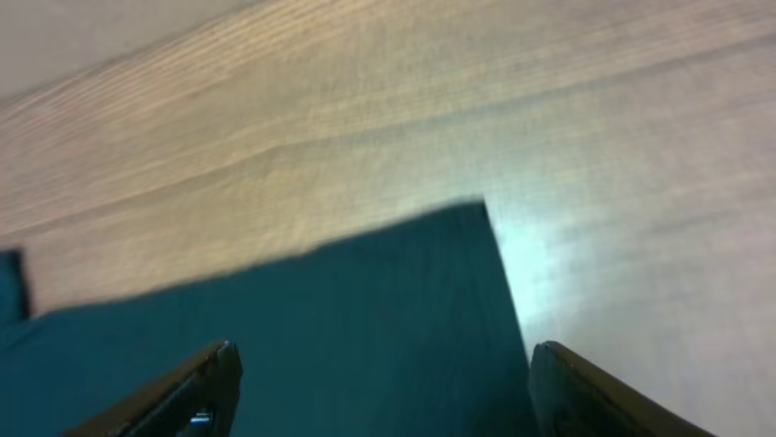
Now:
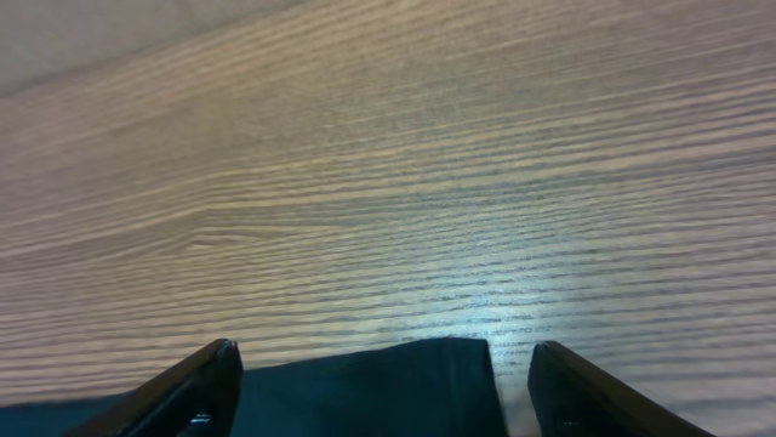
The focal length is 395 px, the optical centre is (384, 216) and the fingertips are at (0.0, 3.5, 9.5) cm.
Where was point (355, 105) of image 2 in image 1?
[379, 57]
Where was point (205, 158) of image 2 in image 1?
[270, 108]
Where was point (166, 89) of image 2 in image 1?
[226, 58]
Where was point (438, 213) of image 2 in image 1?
[447, 130]
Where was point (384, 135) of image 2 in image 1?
[404, 79]
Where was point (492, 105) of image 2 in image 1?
[479, 49]
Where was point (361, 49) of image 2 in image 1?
[378, 13]
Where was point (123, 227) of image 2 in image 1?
[216, 166]
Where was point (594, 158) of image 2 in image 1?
[550, 81]
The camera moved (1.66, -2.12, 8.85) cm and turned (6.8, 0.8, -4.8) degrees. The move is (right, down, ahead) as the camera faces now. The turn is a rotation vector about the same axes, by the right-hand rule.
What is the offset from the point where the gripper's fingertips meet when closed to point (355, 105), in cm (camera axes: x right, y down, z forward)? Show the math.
Same point in image 1: (379, 57)
Lens distortion: small
Without the rotation = (379, 57) rotated by (-6.8, -0.8, 4.8) degrees = (385, 109)
Parallax in x = 385 - 355 = 30 px
Pixels from centre = 385 - 384 = 1 px
Depth = (focal length * move right - pixels from centre * move ahead) / parallax = (395 * 1.66 - 1 * 8.85) / 30 = (655.7 - 8.85) / 30 = 646.85 / 30 = 21.6 cm
Right of the camera = (x - centre x) * depth / focal length = (355 - 384) * 21.6 / 395 = -1.6 cm
Down from the camera = (y - centre y) * depth / focal length = (105 - 216) * 21.6 / 395 = -6.1 cm
From the fingertips = (right, down, depth) - fingertips = (-1.6, -6.1, 21.6) - (0.0, 3.5, 9.5) = (-1.6, -9.6, 12.1) cm
Between the fingers? no
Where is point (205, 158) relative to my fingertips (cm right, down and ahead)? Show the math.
Same point in image 1: (270, 108)
Lens distortion: small
Without the rotation = (270, 108) rotated by (-6.8, -0.8, 4.8) degrees = (274, 148)
Parallax in x = 274 - 205 = 69 px
Pixels from centre = 274 - 384 = -110 px
Depth = (focal length * move right - pixels from centre * move ahead) / parallax = (395 * 1.66 - (-110) * 8.85) / 69 = (655.7 - (-973.5)) / 69 = 1629.2 / 69 = 23.6 cm
Right of the camera = (x - centre x) * depth / focal length = (205 - 384) * 23.6 / 395 = -10.7 cm
Down from the camera = (y - centre y) * depth / focal length = (158 - 216) * 23.6 / 395 = -3.5 cm
From the fingertips = (right, down, depth) - fingertips = (-10.7, -3.5, 23.6) - (0.0, 3.5, 9.5) = (-10.7, -7.0, 14.1) cm
Between the fingers? no
